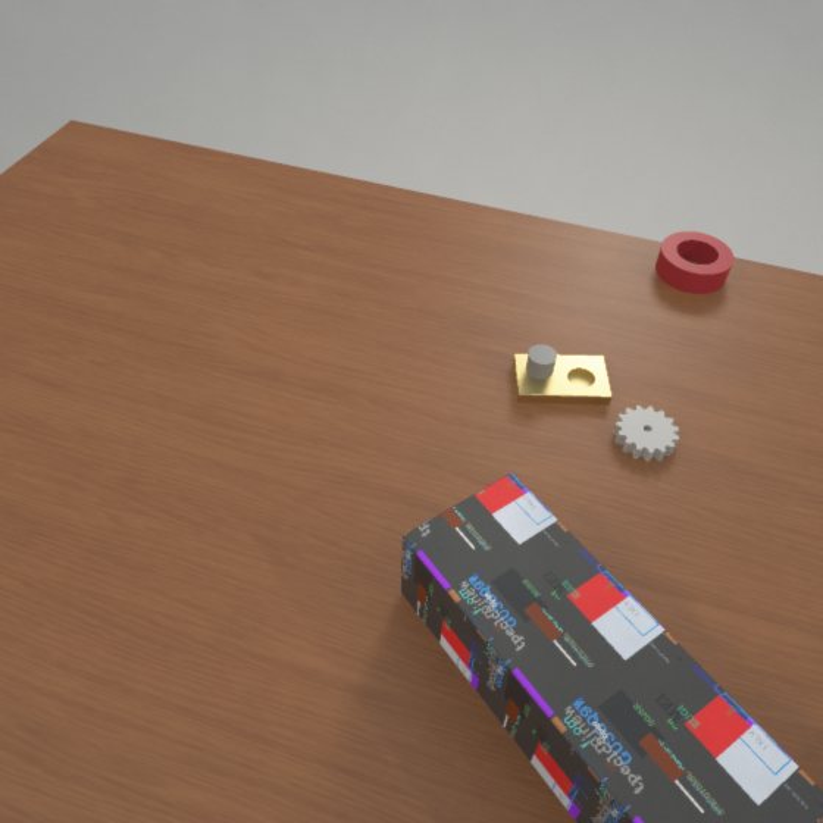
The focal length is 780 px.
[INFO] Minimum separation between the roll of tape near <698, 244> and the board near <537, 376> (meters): 0.11
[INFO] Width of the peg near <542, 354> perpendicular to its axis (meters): 0.02
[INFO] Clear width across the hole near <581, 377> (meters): 0.02
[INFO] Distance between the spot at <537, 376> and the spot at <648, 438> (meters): 0.08
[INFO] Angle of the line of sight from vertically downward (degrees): 42
